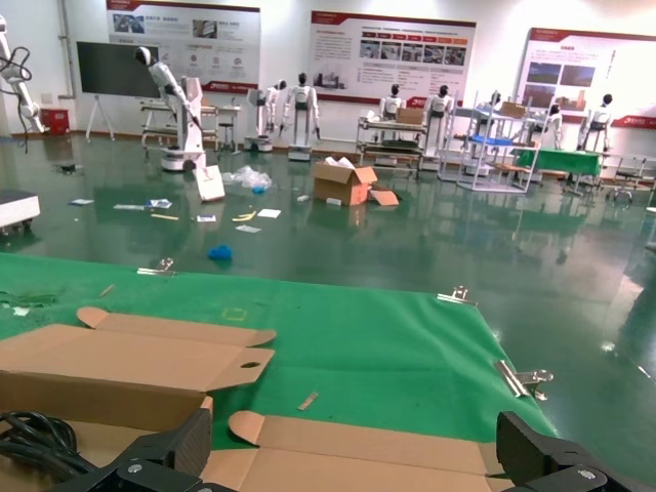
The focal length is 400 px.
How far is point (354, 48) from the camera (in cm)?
623.0
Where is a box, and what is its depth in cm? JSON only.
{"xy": [340, 183], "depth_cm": 428.3}
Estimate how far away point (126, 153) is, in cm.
583.3
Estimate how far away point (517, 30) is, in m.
5.809
